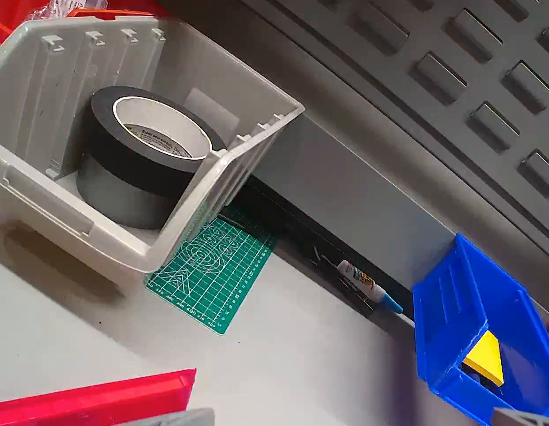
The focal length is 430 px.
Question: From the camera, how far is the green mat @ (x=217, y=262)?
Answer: The camera is 44.1 cm from the green mat @ (x=217, y=262).

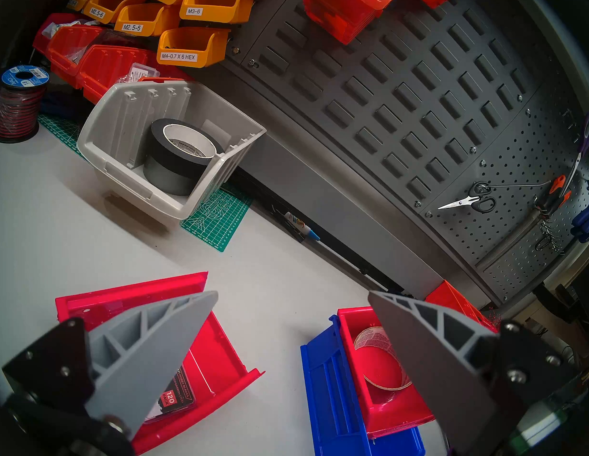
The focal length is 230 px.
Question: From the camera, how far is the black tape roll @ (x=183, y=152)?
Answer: The camera is 28.8 cm from the black tape roll @ (x=183, y=152).

